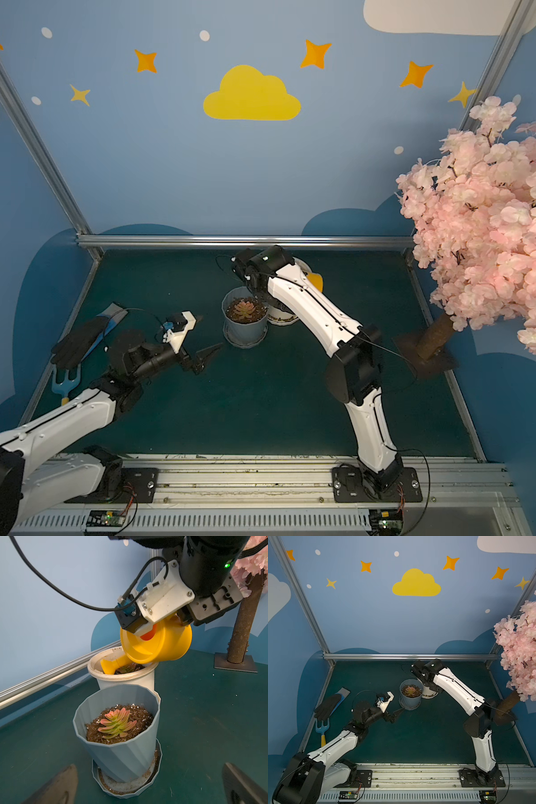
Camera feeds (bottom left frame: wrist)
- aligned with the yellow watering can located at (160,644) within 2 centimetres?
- no
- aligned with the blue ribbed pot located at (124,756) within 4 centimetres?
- no
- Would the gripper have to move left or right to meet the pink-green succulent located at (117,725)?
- left
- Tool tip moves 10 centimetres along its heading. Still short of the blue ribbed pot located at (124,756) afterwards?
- no
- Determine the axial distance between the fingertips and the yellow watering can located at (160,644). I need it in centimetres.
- Roughly 16.4 centimetres ahead of the tips.
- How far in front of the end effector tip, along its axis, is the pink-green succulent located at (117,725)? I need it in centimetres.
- Looks like 12.9 centimetres.
